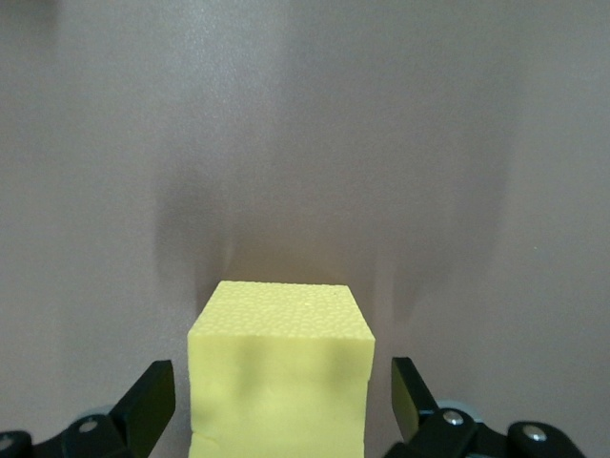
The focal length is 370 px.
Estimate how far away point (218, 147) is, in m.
0.164
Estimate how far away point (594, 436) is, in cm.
19.8
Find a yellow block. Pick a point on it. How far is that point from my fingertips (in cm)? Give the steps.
Where the fingertips would meet: at (283, 365), depth ≈ 16.4 cm
Yellow block: at (280, 352), depth ≈ 11.2 cm
Forward = object depth - fingertip depth = 11.2 - 16.4 = -5.2 cm
Right of the fingertips ≈ 0.3 cm
Down from the fingertips ≈ -2.3 cm
Distance = √(forward² + right² + down²) = √((-5.2)² + 0.3² + (-2.3)²) = 5.7 cm
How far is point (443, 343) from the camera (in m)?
0.185
